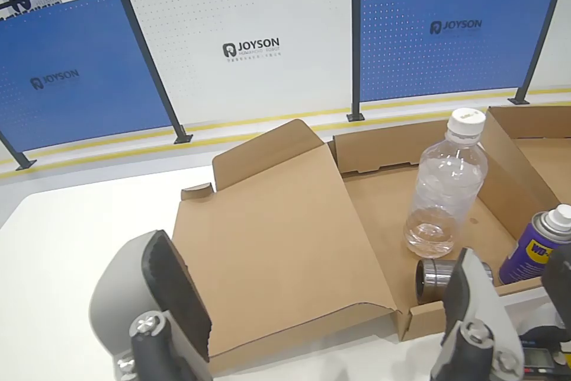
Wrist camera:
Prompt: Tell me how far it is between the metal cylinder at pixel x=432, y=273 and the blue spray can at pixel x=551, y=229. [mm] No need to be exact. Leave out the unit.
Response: 118

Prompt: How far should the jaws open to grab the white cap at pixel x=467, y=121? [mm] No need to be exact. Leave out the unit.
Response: 29

